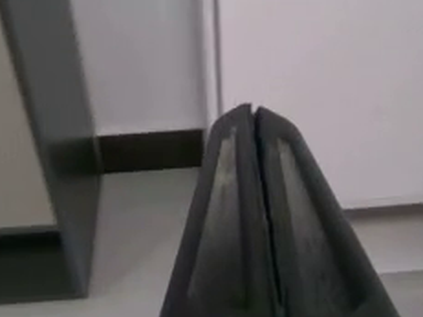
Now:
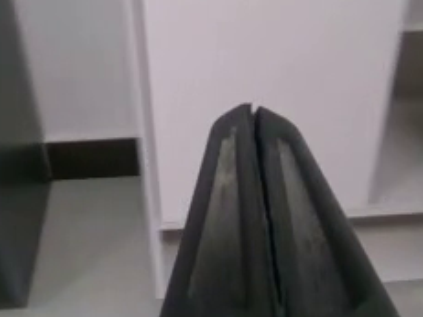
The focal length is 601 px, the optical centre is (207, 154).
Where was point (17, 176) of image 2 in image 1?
[76, 170]
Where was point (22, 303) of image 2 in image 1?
[83, 293]
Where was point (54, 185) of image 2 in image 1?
[105, 178]
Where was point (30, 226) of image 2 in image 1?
[88, 217]
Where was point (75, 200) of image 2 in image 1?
[131, 192]
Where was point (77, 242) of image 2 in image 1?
[133, 233]
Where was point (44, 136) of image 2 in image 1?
[96, 130]
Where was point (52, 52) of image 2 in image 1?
[105, 45]
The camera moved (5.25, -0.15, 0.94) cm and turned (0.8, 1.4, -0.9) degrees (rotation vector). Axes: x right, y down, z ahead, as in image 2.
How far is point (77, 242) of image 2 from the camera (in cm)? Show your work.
Match in image 1: (133, 233)
Lens distortion: small
Without the rotation = (133, 233) rotated by (-0.8, -1.4, 0.9) degrees = (117, 241)
Parallax in x = 117 - 77 = 40 px
Pixels from centre = 117 - 207 = -90 px
Depth = (focal length * move right - pixels from centre * move ahead) / parallax = (601 * 5.25 - (-90) * 0.94) / 40 = (3155.25 - (-84.6)) / 40 = 3239.85 / 40 = 81.0 cm
